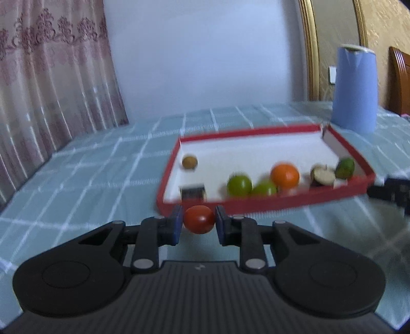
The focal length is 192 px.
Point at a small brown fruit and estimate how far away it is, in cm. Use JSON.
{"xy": [190, 162], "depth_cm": 31.9}
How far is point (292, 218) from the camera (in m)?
0.207
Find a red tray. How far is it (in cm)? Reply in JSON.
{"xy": [256, 204], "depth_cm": 21.1}
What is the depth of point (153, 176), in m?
0.333
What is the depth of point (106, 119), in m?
1.199
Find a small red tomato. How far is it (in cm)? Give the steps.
Position in the image: (199, 219)
Edges: (199, 205), (199, 234)
Size in pixels = 234 - 205 = 29 px
Physical size ≈ 2.2 cm
Distance from the camera = focal length × physical size / size in pixels = 192 × 2.2 / 29 = 14.6 cm
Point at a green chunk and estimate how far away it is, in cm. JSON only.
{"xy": [345, 168], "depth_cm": 22.5}
